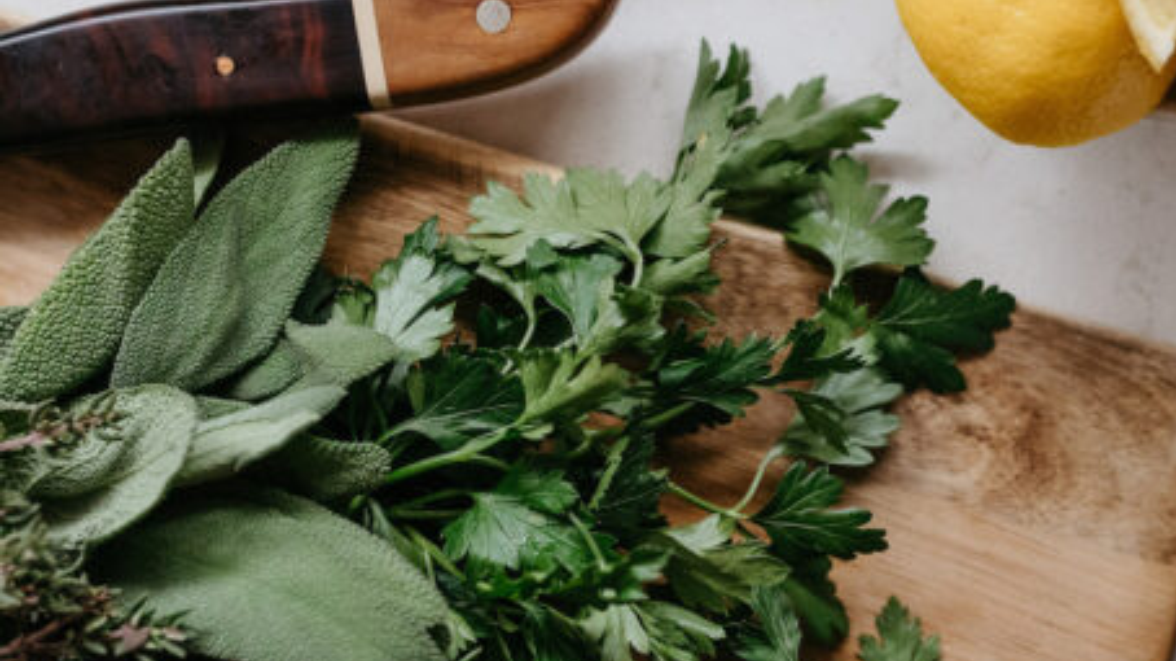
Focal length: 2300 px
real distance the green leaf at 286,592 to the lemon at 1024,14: 18.4 cm
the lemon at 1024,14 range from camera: 45.1 cm
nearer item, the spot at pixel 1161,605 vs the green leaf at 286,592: the green leaf at 286,592
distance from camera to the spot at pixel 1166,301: 53.4 cm
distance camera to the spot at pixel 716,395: 48.7 cm
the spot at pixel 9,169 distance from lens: 51.0 cm
